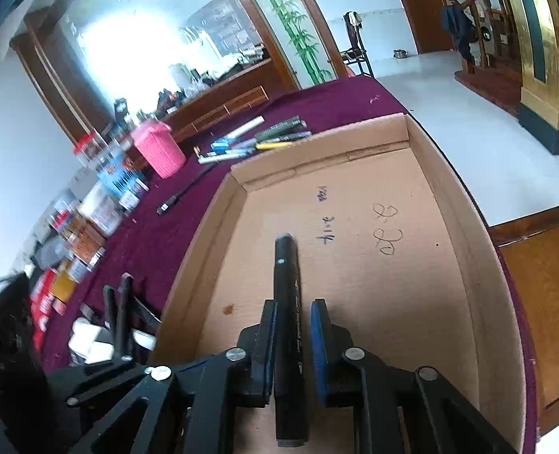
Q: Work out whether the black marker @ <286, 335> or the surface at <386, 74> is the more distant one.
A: the surface at <386, 74>
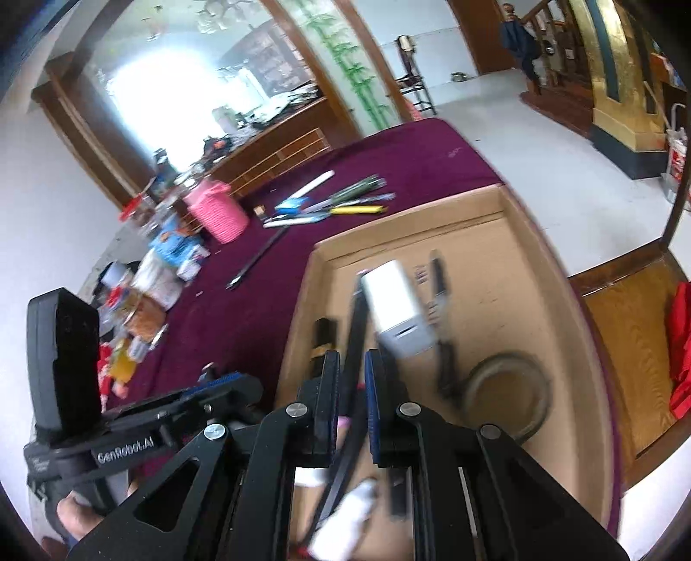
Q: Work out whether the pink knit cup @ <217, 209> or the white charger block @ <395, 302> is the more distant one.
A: the pink knit cup
